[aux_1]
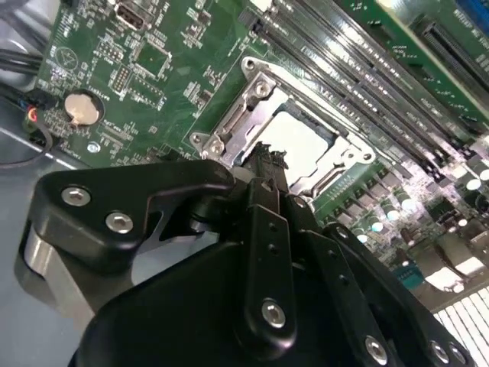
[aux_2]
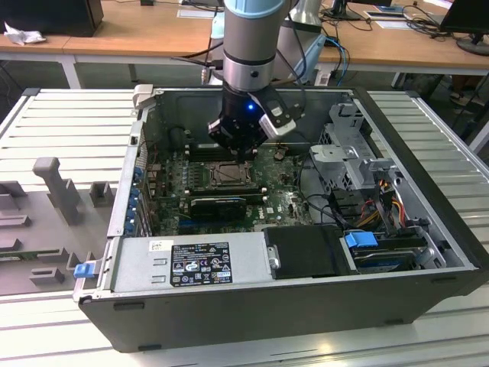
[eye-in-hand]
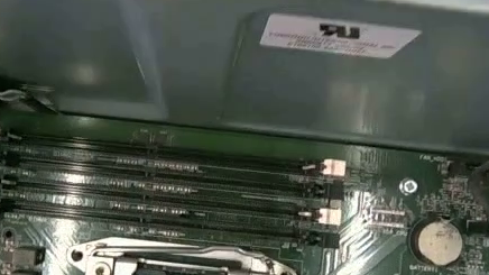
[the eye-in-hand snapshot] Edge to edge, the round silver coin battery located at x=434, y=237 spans 0.020 metres.
